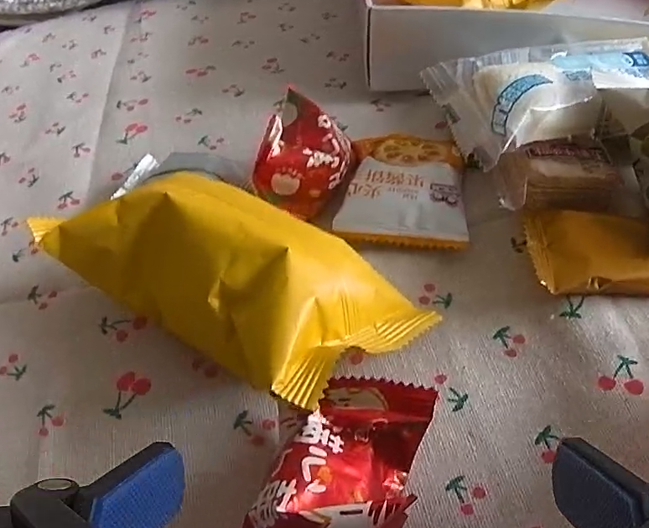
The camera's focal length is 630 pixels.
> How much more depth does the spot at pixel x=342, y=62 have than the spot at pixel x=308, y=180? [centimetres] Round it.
roughly 11 centimetres
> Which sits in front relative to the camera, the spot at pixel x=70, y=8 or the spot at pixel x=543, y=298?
the spot at pixel x=543, y=298
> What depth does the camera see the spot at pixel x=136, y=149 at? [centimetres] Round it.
roughly 29 centimetres
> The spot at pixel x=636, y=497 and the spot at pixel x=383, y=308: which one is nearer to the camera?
the spot at pixel x=636, y=497
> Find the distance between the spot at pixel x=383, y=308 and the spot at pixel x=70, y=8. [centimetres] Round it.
roughly 39 centimetres
